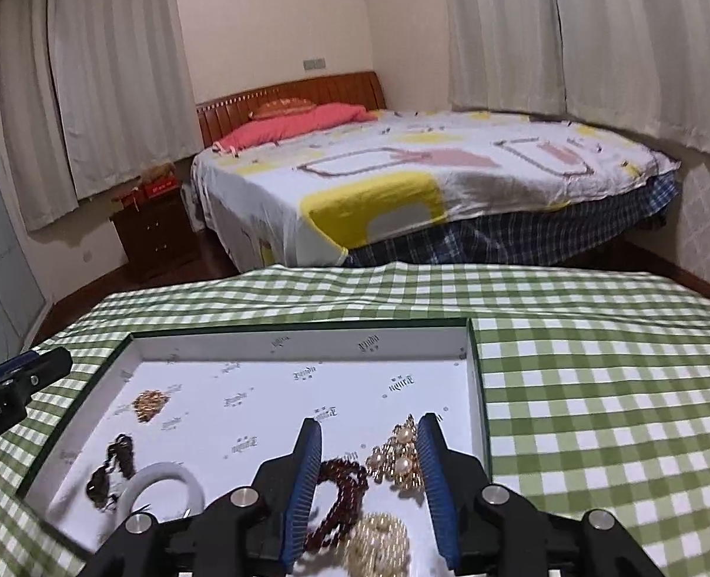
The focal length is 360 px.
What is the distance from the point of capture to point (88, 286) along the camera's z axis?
2073mm

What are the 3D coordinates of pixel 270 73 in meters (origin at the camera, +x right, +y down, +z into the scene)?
(-0.607, -1.569, 2.222)

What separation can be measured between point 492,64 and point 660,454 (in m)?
1.900

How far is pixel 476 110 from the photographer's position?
1.764 metres

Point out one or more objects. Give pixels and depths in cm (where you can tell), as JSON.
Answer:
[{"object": "box", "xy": [472, 375]}, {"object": "tabletop", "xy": [643, 408], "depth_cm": 18.3}]

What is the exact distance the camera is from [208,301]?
0.420m

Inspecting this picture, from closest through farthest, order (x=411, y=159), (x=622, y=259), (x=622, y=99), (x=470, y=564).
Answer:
(x=470, y=564) < (x=411, y=159) < (x=622, y=99) < (x=622, y=259)

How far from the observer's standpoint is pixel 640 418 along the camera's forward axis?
0.177m

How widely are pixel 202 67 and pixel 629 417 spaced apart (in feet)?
8.925

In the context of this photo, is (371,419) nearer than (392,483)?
No

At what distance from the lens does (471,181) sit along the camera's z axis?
56.4 centimetres

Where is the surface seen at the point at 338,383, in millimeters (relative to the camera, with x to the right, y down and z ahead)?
(-13, 70, 261)

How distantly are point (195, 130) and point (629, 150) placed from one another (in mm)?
2306

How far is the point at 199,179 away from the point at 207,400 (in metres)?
1.859

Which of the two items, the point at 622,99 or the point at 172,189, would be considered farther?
the point at 172,189

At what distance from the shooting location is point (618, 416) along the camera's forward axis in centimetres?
18.4

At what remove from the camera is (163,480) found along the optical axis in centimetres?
19.9

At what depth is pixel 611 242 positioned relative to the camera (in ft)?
2.899
